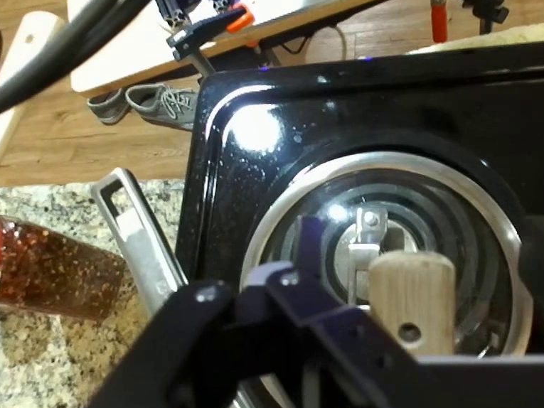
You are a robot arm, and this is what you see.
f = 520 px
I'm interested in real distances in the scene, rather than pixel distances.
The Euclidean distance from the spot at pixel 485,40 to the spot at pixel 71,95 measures 1.558 metres.
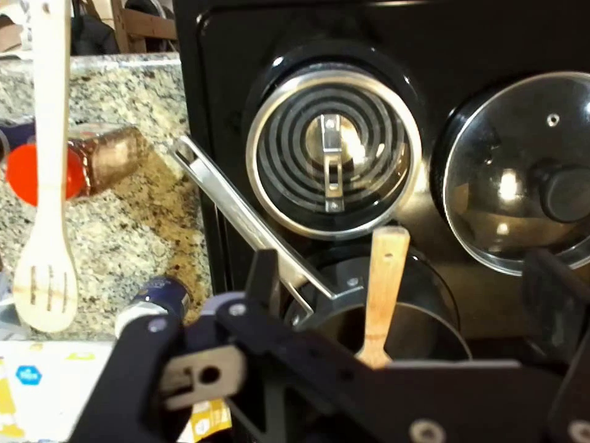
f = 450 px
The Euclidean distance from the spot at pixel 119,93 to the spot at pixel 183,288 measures 0.245 metres.
